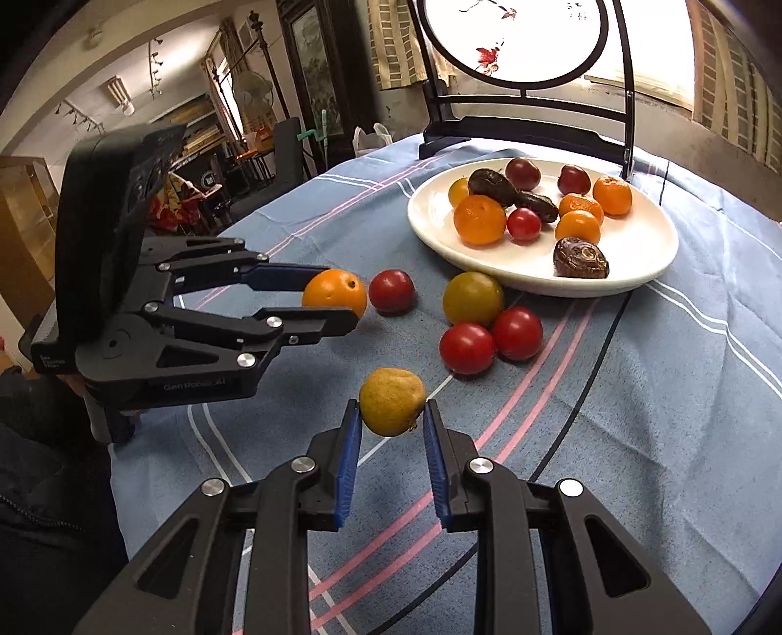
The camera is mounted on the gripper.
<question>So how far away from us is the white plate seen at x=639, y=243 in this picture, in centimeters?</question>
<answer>Around 19.5 cm.</answer>
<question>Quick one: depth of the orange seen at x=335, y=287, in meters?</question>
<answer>Around 0.164 m.</answer>
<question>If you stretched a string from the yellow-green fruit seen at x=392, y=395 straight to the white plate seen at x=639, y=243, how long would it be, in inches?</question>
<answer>Around 10.2 in.</answer>
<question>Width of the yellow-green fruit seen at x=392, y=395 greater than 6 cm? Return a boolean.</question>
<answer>False</answer>
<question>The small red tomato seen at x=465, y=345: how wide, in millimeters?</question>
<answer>Around 30 mm.</answer>
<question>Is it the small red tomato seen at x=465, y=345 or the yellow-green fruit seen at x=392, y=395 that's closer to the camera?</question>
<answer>The yellow-green fruit.</answer>
